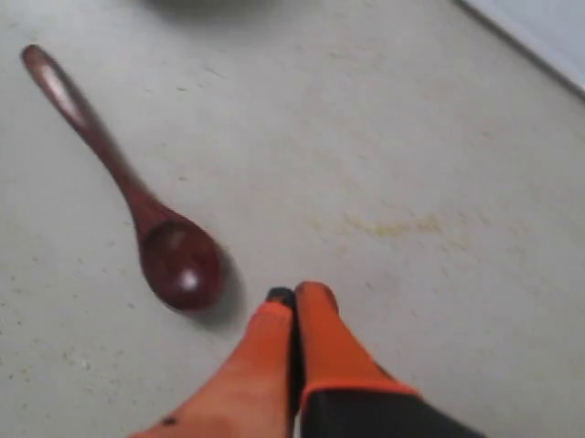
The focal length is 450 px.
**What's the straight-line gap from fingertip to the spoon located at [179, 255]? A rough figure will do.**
The fingertips are 0.12 m from the spoon located at [179, 255].

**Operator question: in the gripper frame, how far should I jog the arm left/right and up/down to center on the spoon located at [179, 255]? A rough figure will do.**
The alignment correction needed for the spoon located at [179, 255] in gripper coordinates is 0.06 m left and 0.03 m down.

